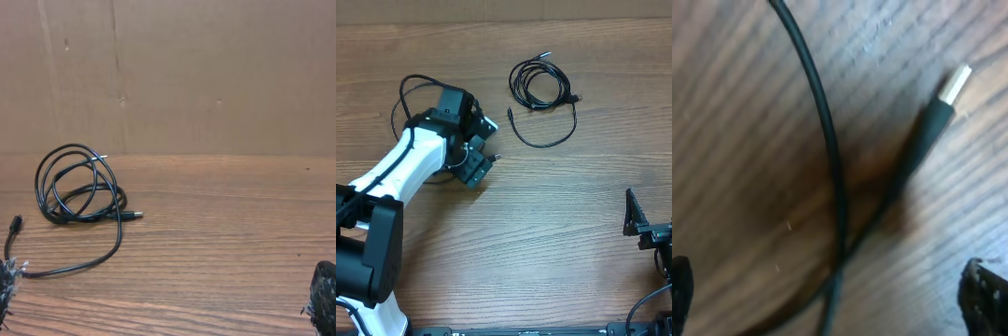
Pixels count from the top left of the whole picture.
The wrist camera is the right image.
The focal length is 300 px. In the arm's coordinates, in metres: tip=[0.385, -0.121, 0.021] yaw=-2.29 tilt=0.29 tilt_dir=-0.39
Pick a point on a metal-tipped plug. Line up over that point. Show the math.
Metal-tipped plug: at (955, 85)
Going straight down, the gripper lands at: (834, 240)
Gap right in the image ≈ 0.043 m
Gap up in the image ≈ 0.060 m
Image right, in the arm's axes = (cos(yaw), sin(yaw)) = (cos(-2.29), sin(-2.29)) = (-0.659, -0.752)
Image up, in the arm's axes = (-sin(yaw), cos(yaw)) = (0.752, -0.659)
Move = gap right × image right + gap up × image up = 0.043 × (-0.659, -0.752) + 0.060 × (0.752, -0.659) = (0.017, -0.072) m
Goal = tip + move = (0.385, -0.121) + (0.017, -0.072) = (0.402, -0.193) m
Distance to move = √(0.017² + (-0.072)²) = 0.074 m
Lined up before moving (within 0.02 m)? 0.074 ≥ 0.02, so no
